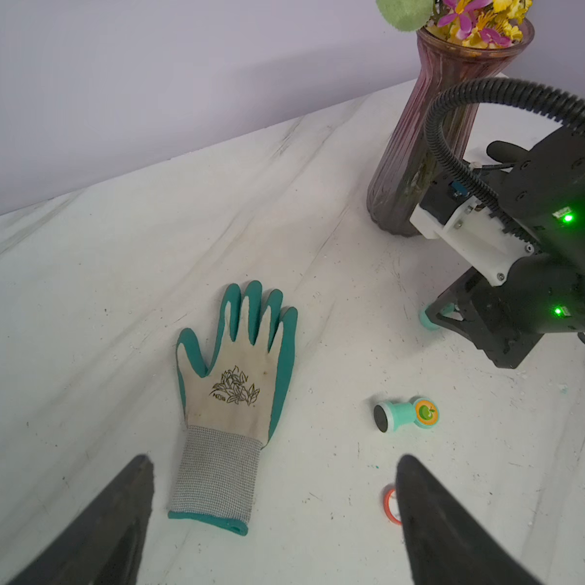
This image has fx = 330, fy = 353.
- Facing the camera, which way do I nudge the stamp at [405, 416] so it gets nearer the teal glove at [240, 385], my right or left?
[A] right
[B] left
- [A] right
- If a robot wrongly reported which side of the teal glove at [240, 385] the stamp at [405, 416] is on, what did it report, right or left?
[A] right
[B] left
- [B] left
